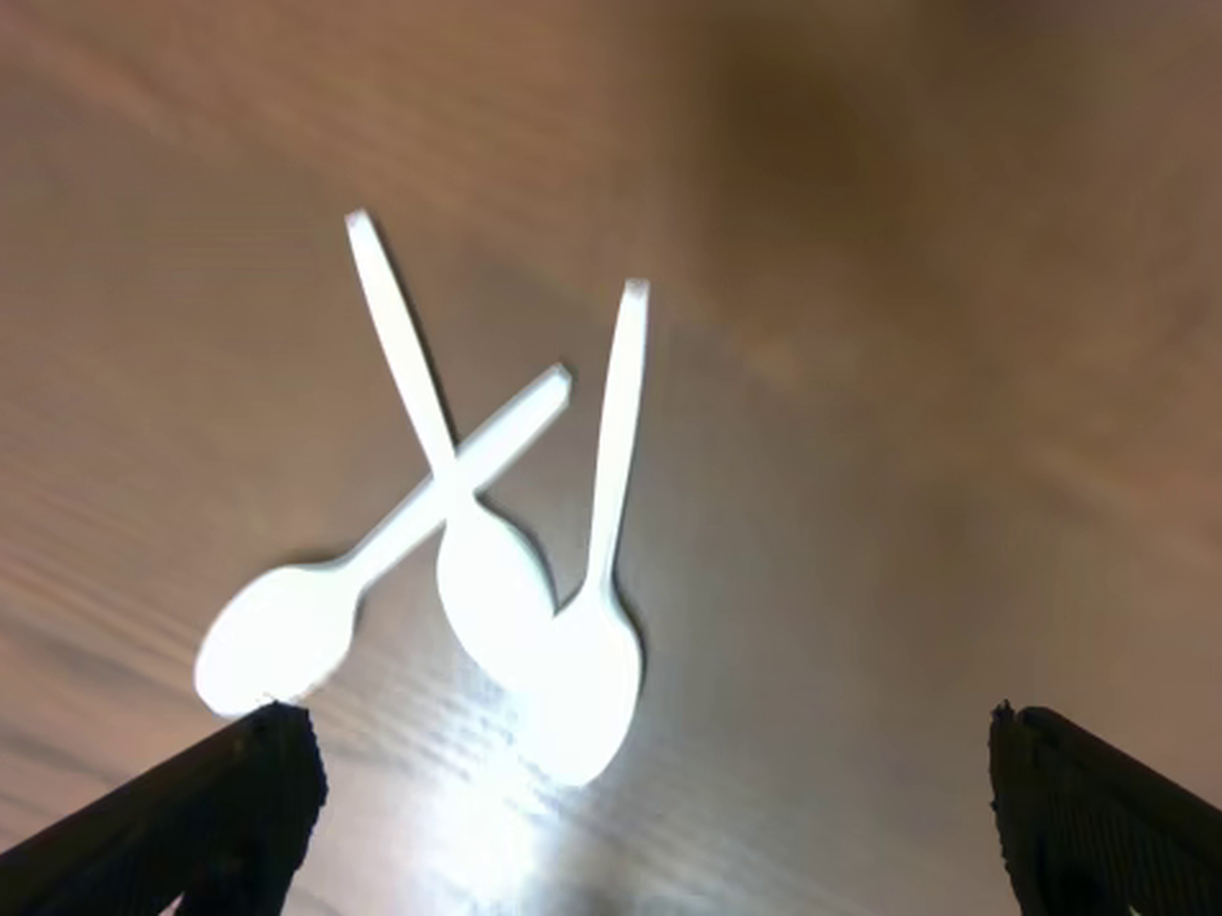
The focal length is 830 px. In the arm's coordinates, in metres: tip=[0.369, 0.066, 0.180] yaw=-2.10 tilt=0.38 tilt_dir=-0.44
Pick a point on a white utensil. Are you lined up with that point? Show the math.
White utensil: pixel (274, 649)
Spot straight below the gripper: (663, 513)
Gap right in the picture ≈ -0.137 m
Gap up in the picture ≈ -0.050 m
Picture right, in the arm's axes = (cos(yaw), sin(yaw)) = (cos(-2.10), sin(-2.10)) = (-0.505, -0.863)
Picture up, in the arm's axes = (-sin(yaw), cos(yaw)) = (0.863, -0.505)
Move = gap right × picture right + gap up × picture up = -0.137 × (-0.505, -0.863) + (-0.050) × (0.863, -0.505) = (0.026, 0.143) m
Target = tip + move = (0.369, 0.066) + (0.026, 0.143) = (0.395, 0.209) m
Length of the move = √(0.026² + 0.143²) = 0.145 m
Lined up (within 0.02 m)? 0.145 ≥ 0.02, so no
